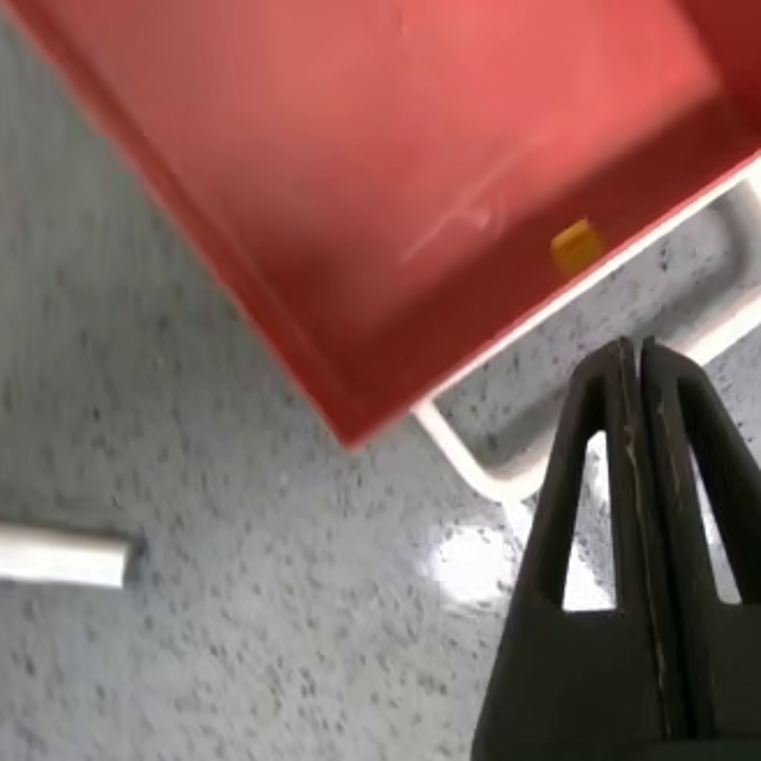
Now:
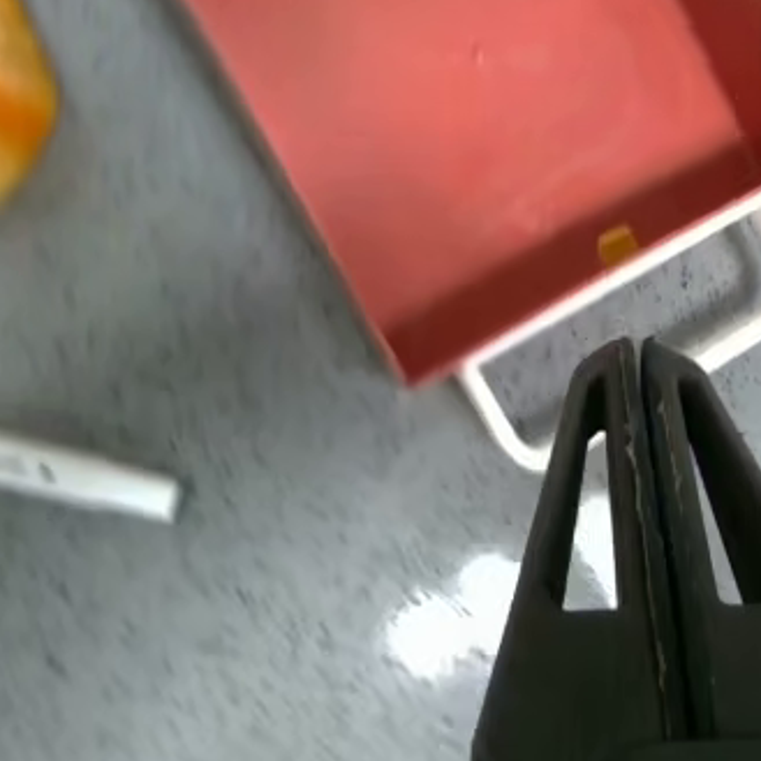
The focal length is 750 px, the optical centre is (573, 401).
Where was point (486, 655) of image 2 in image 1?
[479, 680]
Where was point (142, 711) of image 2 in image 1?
out of view
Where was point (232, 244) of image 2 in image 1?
[149, 280]
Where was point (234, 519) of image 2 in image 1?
[194, 573]
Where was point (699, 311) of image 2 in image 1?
[683, 293]
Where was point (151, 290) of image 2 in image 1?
[68, 341]
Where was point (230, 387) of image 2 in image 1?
[170, 437]
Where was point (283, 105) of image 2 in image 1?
[183, 114]
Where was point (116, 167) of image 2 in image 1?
[7, 208]
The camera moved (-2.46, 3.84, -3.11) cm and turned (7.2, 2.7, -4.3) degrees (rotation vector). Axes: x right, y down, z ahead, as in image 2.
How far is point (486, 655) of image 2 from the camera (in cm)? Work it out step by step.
In image 1: (479, 680)
Lens distortion: small
Without the rotation = (479, 680) rotated by (-7.2, -2.7, 4.3) degrees = (411, 786)
Disparity in y = 786 - 655 = 131 px
Pixels from centre = 786 - 401 = 385 px
Depth = (focal length * move down - pixels from centre * move ahead) / disparity = (750 * 3.84 - 385 * (-3.11)) / 131 = (2880 - (-1197.35)) / 131 = 4077.35 / 131 = 31.1 cm
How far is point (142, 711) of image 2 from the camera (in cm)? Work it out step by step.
In image 1: out of view, so can't triangulate
Estimated depth ≈ 26.7 cm
